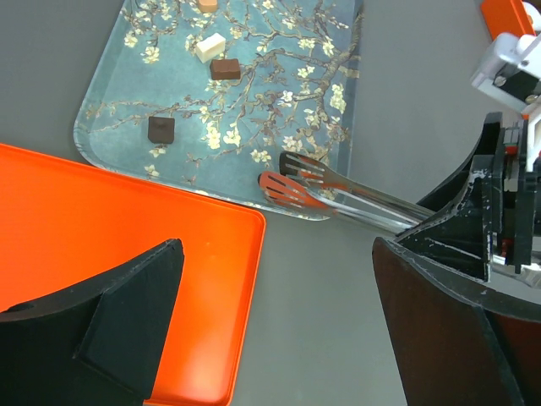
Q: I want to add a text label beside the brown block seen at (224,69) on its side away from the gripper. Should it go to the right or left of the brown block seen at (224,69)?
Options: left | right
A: left
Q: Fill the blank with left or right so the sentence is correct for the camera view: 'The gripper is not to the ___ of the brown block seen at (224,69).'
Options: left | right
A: left
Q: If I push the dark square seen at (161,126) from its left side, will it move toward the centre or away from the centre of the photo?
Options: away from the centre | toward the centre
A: toward the centre
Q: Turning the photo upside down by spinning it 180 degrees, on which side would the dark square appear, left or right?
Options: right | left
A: right
